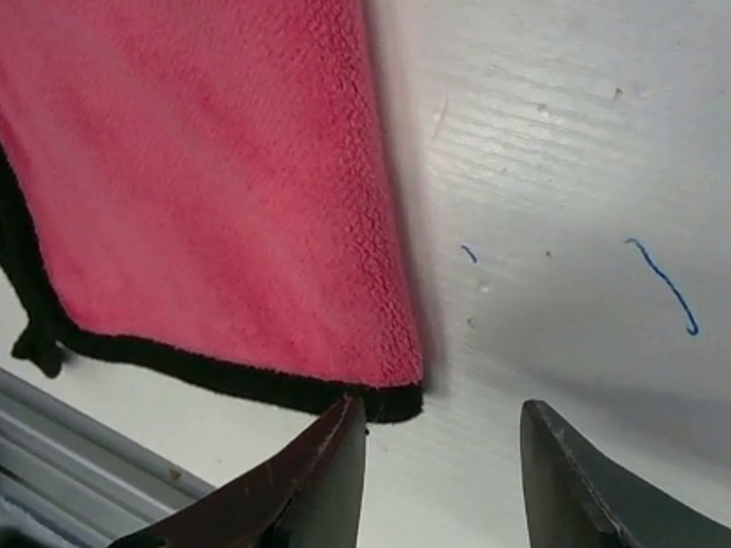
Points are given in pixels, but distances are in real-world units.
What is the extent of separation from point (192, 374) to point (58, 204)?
6.5 cm

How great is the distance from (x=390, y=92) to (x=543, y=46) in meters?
0.036

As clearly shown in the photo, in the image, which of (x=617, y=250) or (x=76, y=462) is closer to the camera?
(x=617, y=250)

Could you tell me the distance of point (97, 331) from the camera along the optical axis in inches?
9.18

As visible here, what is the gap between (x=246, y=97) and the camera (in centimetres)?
16.1

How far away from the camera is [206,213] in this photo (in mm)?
184

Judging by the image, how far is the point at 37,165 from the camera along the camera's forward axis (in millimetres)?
217

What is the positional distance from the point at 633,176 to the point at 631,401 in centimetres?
5.0

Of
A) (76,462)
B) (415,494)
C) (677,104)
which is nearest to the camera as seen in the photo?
(677,104)

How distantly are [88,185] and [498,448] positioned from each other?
0.135 meters

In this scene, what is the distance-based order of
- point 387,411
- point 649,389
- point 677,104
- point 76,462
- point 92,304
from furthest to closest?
point 76,462 > point 92,304 > point 387,411 > point 649,389 > point 677,104

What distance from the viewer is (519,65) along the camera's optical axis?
13.4cm

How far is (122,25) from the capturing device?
0.564 ft

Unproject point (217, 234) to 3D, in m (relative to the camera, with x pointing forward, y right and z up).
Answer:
(0.184, -0.037, 0.010)

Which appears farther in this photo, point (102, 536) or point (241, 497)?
point (102, 536)

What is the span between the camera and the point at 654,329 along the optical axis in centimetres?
13.7

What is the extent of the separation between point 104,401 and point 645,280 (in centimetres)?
22.2

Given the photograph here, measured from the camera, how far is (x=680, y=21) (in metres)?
0.115

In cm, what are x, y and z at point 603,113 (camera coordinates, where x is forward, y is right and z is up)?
(12.8, 4.5, 3.0)

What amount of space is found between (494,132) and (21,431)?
0.283 m

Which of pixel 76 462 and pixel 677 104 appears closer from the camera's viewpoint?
pixel 677 104

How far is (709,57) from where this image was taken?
0.374 feet

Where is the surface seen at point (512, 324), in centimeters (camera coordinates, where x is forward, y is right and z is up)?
(15.7, 3.4, -1.2)
